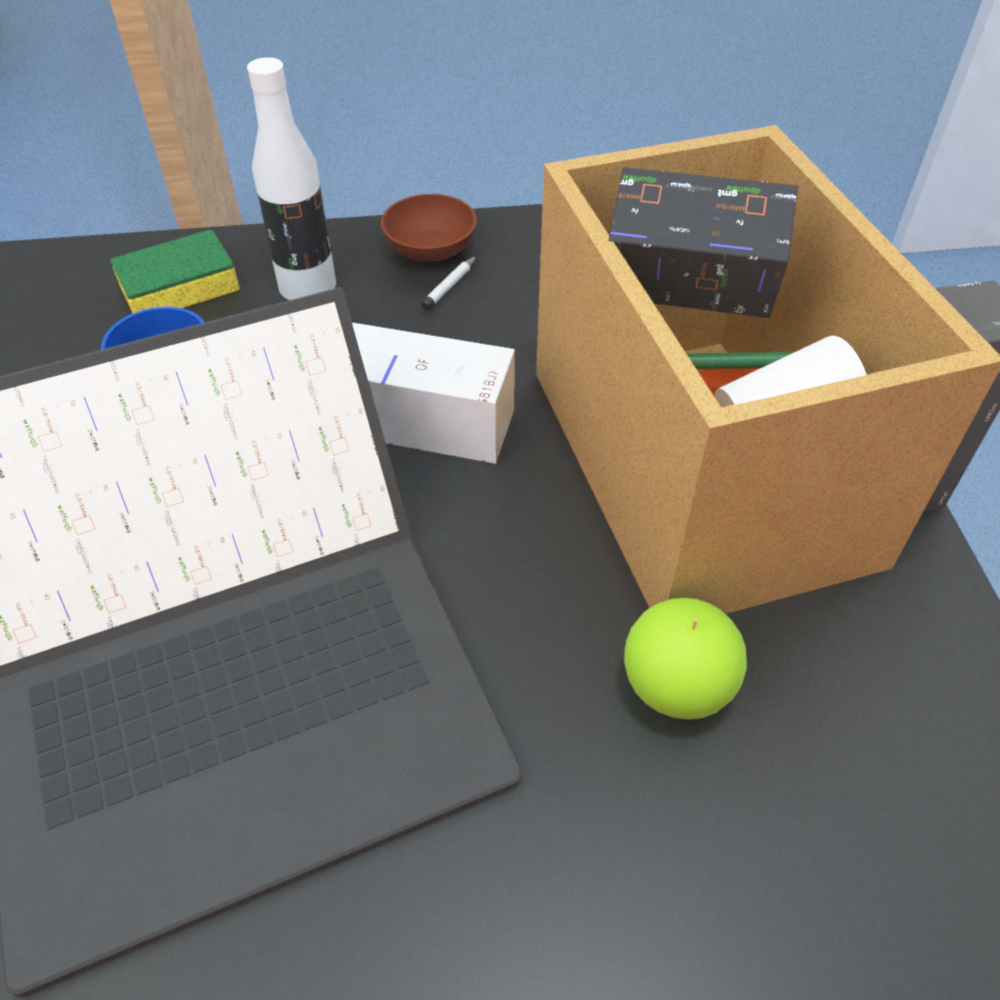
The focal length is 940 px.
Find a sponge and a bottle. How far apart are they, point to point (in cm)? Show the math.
Sponge: at (176, 273), depth ≈ 94.5 cm
Bottle: at (288, 189), depth ≈ 87.1 cm
Offset across the image ≈ 14.3 cm
Depth offset = 94.5 - 87.1 = 7.4 cm
Distance = sqrt(offset across the image^2 + depth offset^2) = sqrt(14.3^2 + 7.4^2) = 16.1 cm
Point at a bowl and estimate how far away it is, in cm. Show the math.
Position in the image: (429, 226)
Edges: (382, 228), (475, 228)
Size in pixels = 475 - 382 = 93 px
Real size ≈ 10.1 cm
Depth = focal length * real size / size in pixels = 940 * 10.1 / 93 = 102.1 cm
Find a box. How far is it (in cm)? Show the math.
Position in the image: (705, 239)
Edges: (610, 230), (789, 252)
Size in pixels = sqrt((789 - 610)^2 + (252 - 230)^2) = 180 px
Real size ≈ 12.4 cm
Depth = focal length * real size / size in pixels = 940 * 12.4 / 180 = 64.8 cm
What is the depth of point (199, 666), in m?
0.680
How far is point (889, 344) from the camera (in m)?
0.667
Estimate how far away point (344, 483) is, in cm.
72.6
